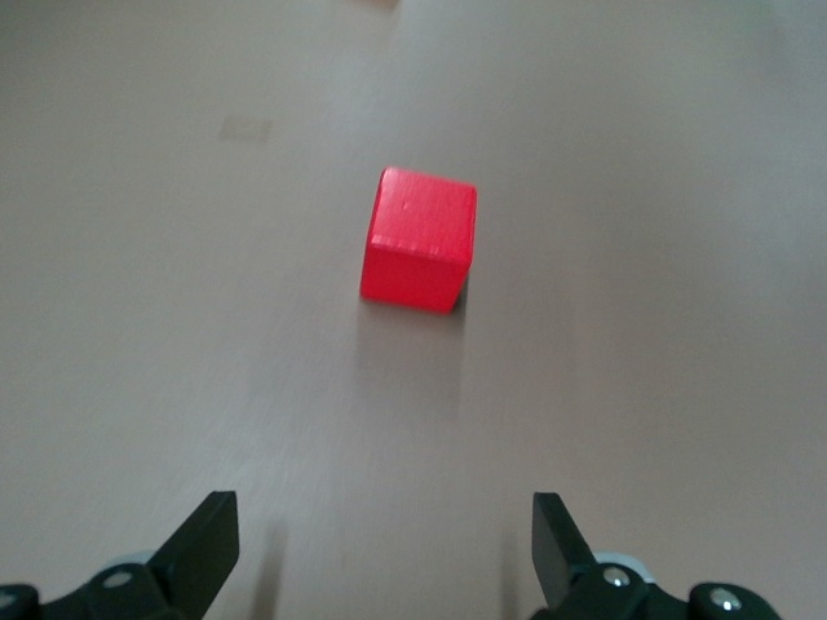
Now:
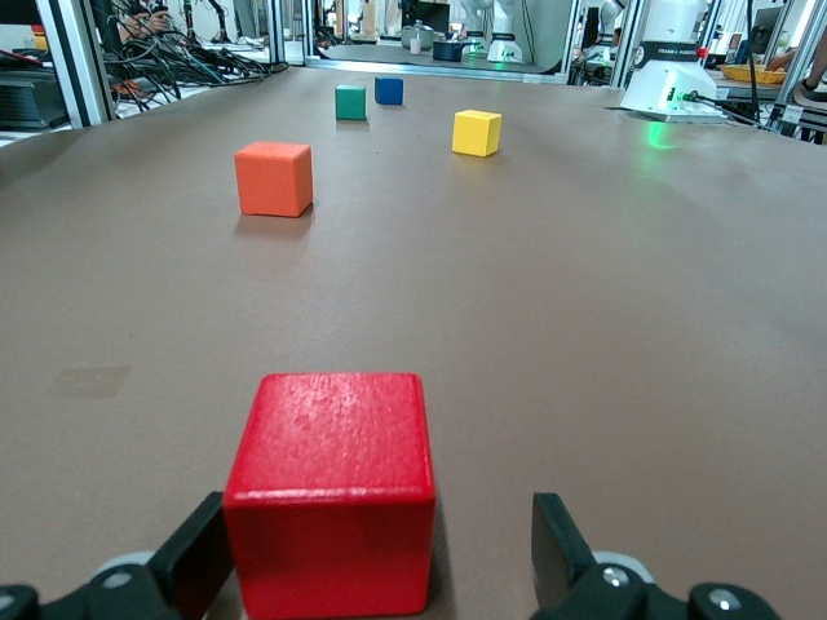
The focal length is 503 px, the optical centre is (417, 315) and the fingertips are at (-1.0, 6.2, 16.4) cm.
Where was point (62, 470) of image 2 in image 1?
[242, 199]
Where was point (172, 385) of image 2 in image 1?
[302, 146]
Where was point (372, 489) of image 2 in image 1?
[439, 252]
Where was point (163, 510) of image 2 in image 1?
[309, 241]
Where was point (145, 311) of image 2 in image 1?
[274, 71]
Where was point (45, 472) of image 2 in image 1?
[233, 198]
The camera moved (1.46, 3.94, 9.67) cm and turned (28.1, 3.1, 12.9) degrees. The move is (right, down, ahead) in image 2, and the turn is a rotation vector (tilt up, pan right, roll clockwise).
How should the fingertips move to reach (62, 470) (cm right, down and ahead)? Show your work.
In image 1: (242, 199)
Lens distortion: small
Corrected for the turn = (242, 199) rotated by (-28.1, -3.1, -12.9) degrees = (211, 497)
Parallax in x = 211 − 62 = 149 px
Pixels from centre = 211 − 417 = -206 px
Depth = (focal length × move right − pixels from centre × move ahead) / parallax = (503 × 1.46 − (-206) × 9.67) / 149 = (734.38 − (-1992.02)) / 149 = 2726.4 / 149 = 18.3 cm
Right of the camera ≈ -13.1 cm
Down from the camera ≈ 5.7 cm
Offset = (right, down, depth) − fingertips = (-13.1, 5.7, 18.3) − (-1.0, 6.2, 16.4) = (-12.1, -0.5, 1.9) cm
If I closed now, would that point be between the fingertips? no
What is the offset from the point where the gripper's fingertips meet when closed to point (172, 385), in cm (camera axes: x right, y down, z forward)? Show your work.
In image 1: (302, 146)
Lens distortion: small
Corrected for the turn = (302, 146) rotated by (-28.1, -3.1, -12.9) degrees = (270, 430)
Parallax in x = 270 − 172 = 98 px
Pixels from centre = 270 − 417 = -147 px
Depth = (focal length × move right − pixels from centre × move ahead) / parallax = (503 × 1.46 − (-147) × 9.67) / 98 = (734.38 − (-1421.49)) / 98 = 2155.87 / 98 = 22.0 cm
Right of the camera = (x − centre x) × depth / focal length = (172 − 417) × 22.0 / 503 = -10.7 cm
Down from the camera = (y − centre y) × depth / focal length = (385 − 315) × 22.0 / 503 = 3.1 cm
Offset = (right, down, depth) − fingertips = (-10.7, 3.1, 22.0) − (-1.0, 6.2, 16.4) = (-9.7, -3.1, 5.6) cm
If I closed now, would that point be between the fingertips? no
